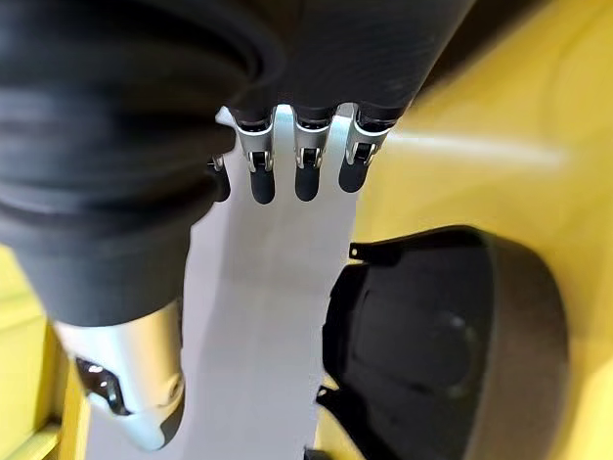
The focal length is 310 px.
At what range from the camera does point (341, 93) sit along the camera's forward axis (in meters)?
0.09

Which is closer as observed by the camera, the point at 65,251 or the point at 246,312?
the point at 65,251

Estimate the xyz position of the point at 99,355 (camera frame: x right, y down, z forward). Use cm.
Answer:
(-4.9, 2.9, 6.9)

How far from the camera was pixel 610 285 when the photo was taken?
5.10 inches

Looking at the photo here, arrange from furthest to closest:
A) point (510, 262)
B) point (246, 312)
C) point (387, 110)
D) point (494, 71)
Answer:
point (246, 312), point (494, 71), point (510, 262), point (387, 110)

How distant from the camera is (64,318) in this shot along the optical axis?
63 mm

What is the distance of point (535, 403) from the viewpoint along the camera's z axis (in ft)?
0.42

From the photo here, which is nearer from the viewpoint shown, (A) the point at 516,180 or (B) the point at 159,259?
(B) the point at 159,259

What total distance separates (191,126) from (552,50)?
0.21 metres

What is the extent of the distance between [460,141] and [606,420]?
0.589 ft

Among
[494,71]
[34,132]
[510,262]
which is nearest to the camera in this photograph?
[34,132]

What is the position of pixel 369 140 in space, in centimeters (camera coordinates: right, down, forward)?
(2.9, -4.2, 14.8)

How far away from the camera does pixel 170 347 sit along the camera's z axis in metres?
0.08

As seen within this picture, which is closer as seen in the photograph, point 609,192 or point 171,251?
point 171,251

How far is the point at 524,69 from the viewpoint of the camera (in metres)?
0.19

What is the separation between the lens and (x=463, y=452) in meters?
0.16

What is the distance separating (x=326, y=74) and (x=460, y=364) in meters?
0.17

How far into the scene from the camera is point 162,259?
0.06m

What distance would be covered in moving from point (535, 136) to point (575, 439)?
149 millimetres

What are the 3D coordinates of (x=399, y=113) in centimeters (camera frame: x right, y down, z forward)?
(3.3, -4.1, 11.4)

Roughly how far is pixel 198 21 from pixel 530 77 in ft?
0.69

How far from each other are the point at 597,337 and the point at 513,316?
0.105ft

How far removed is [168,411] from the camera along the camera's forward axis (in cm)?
8.5
